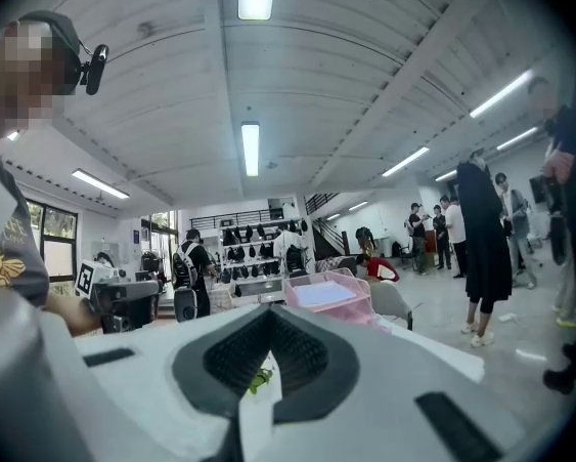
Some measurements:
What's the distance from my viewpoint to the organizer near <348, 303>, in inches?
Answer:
16.9 inches.
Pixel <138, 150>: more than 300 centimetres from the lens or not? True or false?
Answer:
False.
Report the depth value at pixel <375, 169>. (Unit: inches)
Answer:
150.9 inches.
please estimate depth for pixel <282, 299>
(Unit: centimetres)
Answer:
323.3 centimetres.
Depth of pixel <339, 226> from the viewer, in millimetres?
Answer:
6822 millimetres.
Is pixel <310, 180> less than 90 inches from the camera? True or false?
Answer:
False.
